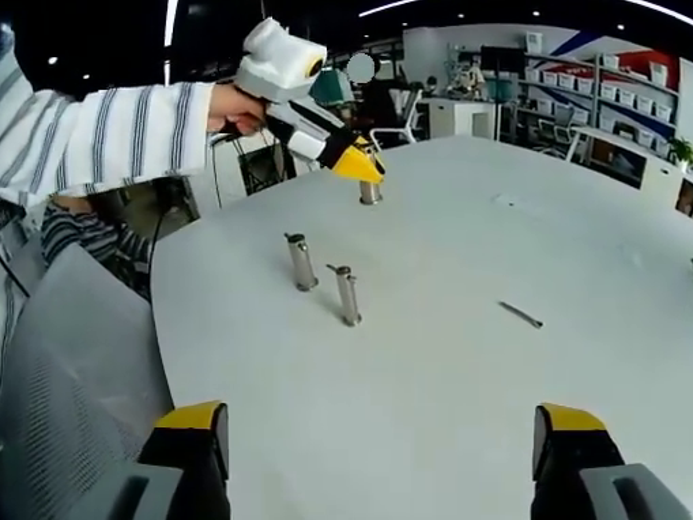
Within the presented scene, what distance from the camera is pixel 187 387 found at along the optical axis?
0.234 meters

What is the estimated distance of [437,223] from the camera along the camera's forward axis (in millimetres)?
432

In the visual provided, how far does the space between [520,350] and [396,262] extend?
186mm

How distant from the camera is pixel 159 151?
9.00 inches

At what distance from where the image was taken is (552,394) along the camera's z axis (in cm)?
17.7

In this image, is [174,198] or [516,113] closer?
[174,198]

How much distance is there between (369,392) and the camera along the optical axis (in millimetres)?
215

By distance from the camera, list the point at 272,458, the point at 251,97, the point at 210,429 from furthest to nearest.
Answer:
the point at 251,97
the point at 272,458
the point at 210,429

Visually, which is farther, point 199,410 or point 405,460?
point 405,460

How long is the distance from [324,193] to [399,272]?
313 millimetres

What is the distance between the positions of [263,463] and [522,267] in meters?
0.354

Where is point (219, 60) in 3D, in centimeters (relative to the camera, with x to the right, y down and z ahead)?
(-241.4, -375.5, 406.0)

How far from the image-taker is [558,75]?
126.77 inches

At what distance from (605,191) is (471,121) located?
3.308 m

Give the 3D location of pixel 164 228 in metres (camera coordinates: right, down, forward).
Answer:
(-2.123, -0.408, 2.867)

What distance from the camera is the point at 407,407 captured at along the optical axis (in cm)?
19.9

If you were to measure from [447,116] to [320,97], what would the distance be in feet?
6.834

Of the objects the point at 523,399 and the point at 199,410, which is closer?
the point at 199,410

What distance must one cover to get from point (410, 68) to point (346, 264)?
6.277m

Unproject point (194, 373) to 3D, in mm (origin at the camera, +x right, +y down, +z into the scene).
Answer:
(-158, 112, 249)

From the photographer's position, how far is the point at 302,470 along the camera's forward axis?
0.540 ft

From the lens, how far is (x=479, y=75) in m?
3.524

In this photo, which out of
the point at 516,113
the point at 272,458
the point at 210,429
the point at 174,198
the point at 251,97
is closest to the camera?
the point at 210,429
